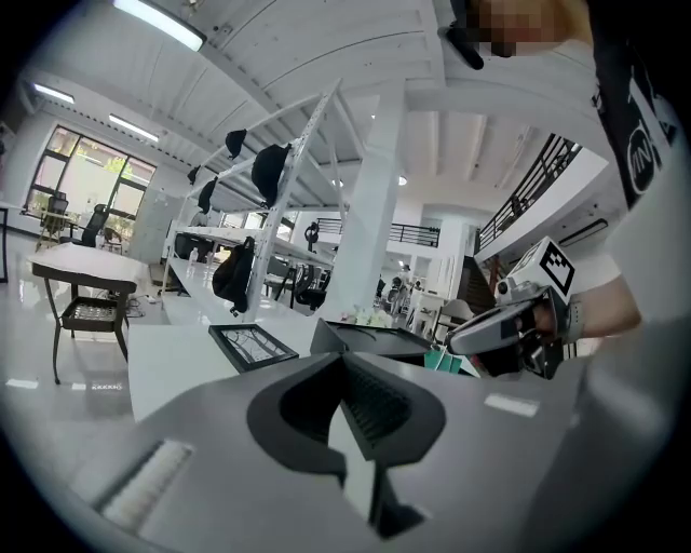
Please compare the spot at (199,361) and the spot at (297,356) and say which is nearer to the camera. the spot at (199,361)
The spot at (456,286) closer than 1 m to the lens? no
The spot at (355,192) — depth? 0.933 m
Which one is more in the foreground, the spot at (230,369) or the spot at (403,339)? the spot at (230,369)
Give me the depth of the spot at (298,329). 0.467 m
